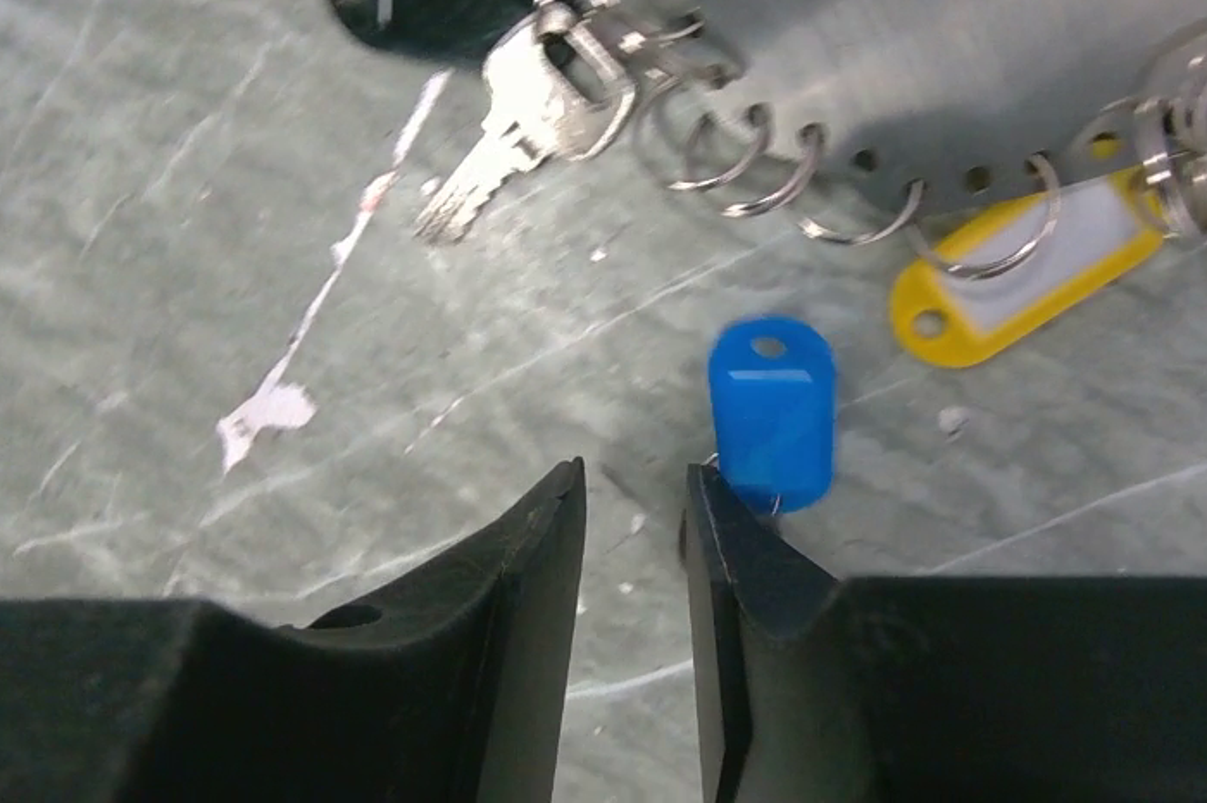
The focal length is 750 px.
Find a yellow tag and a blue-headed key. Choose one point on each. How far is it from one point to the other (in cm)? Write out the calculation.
Yellow tag: pixel (1025, 269), depth ≈ 12.7 cm
Blue-headed key: pixel (769, 409), depth ≈ 13.4 cm
Gap in the image plane ≈ 4.9 cm
Depth gap = 13.4 − 12.7 = 0.7 cm
Straight-line distance = √(gap in the image plane² + depth gap²) = √(4.9² + 0.7²) = 4.9 cm
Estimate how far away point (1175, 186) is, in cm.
11.9
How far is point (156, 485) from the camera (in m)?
0.188
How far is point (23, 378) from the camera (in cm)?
18.5
